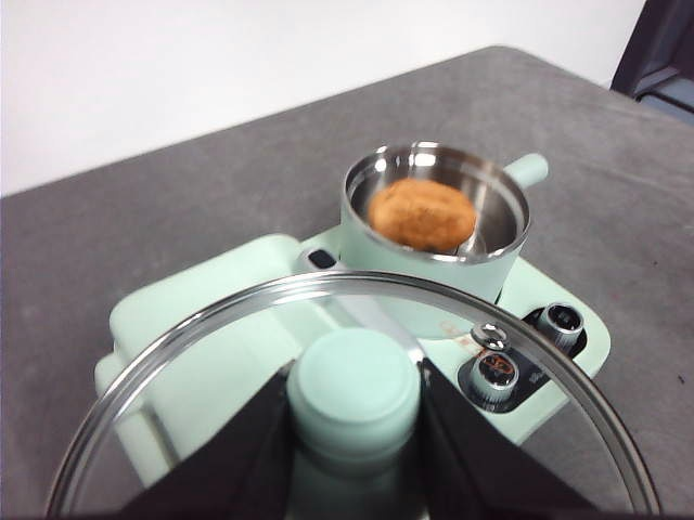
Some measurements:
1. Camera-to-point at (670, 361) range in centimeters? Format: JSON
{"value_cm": 48.1}
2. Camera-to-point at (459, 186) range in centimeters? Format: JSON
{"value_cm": 46.4}
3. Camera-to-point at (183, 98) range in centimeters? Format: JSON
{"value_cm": 66.4}
